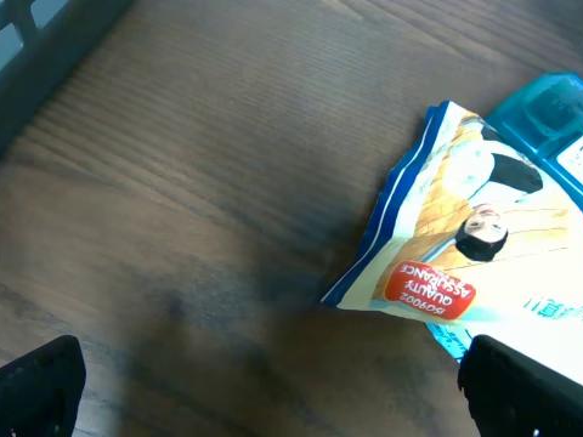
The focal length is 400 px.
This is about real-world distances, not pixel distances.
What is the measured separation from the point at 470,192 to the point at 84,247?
167 mm

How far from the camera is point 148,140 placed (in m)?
0.197

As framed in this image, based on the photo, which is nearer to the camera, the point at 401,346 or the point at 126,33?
the point at 401,346

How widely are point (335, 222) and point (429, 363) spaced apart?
76mm

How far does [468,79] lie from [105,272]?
242 millimetres

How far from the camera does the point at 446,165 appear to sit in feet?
0.586

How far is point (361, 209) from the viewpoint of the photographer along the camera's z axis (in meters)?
0.203

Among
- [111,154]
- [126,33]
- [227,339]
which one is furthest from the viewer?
[126,33]

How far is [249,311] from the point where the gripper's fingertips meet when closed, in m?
0.078

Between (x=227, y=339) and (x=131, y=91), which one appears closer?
(x=227, y=339)

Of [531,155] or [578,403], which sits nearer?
[578,403]

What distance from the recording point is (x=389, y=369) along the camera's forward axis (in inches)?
6.81

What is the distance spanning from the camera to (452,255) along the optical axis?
0.462 ft

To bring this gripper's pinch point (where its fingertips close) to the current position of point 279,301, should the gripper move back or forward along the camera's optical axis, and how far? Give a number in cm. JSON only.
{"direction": "forward", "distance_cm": 8.1}

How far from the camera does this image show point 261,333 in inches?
6.67

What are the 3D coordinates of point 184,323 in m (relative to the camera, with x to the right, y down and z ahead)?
(-0.046, 0.045, 0.165)

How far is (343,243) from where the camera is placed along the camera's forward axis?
19.3 centimetres

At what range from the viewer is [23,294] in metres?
0.157

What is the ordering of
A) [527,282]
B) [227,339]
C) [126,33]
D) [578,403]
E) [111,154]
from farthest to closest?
[126,33] > [111,154] > [227,339] > [527,282] > [578,403]

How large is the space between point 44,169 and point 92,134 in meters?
0.029

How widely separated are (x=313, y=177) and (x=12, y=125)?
14.8cm

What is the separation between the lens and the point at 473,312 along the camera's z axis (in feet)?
0.441

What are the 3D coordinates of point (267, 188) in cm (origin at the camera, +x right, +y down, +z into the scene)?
(-1.2, -1.5, 19.8)

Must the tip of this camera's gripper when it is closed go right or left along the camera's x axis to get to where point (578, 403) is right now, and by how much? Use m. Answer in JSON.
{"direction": "right", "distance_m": 0.052}

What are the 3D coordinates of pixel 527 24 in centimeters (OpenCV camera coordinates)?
(17.0, -14.0, 29.2)

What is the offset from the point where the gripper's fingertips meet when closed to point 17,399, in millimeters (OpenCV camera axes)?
(-46, 1, -23)

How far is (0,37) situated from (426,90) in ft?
0.729
